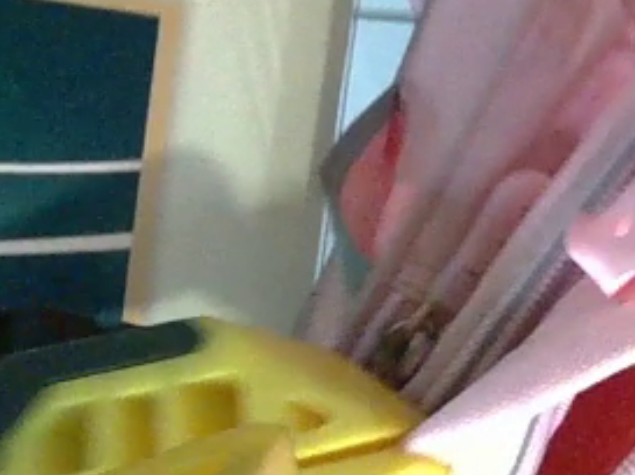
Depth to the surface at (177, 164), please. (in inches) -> about 27.1 in
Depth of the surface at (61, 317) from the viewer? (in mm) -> about 203 mm
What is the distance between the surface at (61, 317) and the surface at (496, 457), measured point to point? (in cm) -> about 10.2 cm
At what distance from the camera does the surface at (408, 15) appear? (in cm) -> about 52.9 cm
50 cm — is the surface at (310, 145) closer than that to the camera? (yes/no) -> no
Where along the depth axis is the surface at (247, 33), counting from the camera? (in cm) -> about 67.7 cm
